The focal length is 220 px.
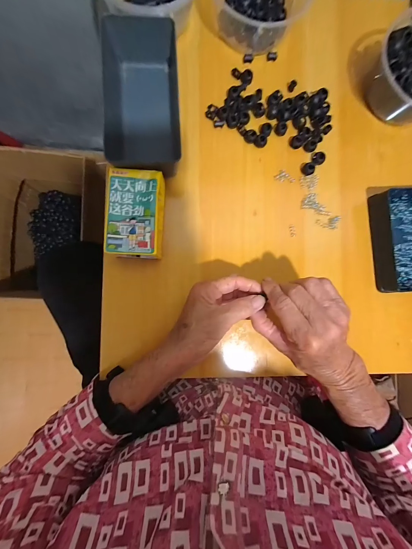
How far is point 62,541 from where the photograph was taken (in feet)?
0.530

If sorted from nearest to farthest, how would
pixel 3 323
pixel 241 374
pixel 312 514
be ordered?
pixel 312 514, pixel 241 374, pixel 3 323

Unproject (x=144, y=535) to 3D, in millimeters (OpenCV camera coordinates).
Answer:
(-48, 204, 169)

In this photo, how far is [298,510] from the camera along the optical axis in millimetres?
177

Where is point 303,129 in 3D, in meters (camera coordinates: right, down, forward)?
(0.145, -0.215, 0.322)

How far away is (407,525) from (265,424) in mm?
151

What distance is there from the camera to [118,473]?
0.202 metres

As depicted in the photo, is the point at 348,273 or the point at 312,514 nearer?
the point at 312,514

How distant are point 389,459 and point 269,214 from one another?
1.047 ft

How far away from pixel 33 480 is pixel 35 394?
2.536 feet

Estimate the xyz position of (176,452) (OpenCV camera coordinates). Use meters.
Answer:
(-0.028, 0.172, 0.208)

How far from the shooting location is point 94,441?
0.741 ft

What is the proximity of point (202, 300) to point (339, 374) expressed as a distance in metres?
0.172

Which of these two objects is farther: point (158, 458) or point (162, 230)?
point (162, 230)

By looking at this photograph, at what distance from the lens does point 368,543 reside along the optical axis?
0.541 ft

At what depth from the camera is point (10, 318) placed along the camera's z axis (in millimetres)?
787

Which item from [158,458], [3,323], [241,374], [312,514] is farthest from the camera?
[3,323]

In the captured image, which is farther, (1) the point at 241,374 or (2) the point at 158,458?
(1) the point at 241,374

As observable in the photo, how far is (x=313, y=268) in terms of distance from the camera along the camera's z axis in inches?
12.57

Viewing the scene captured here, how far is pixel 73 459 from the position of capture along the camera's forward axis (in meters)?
0.227

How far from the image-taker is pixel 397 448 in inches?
9.22

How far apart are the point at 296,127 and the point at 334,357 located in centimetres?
32.4

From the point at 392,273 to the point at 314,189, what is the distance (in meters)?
0.160
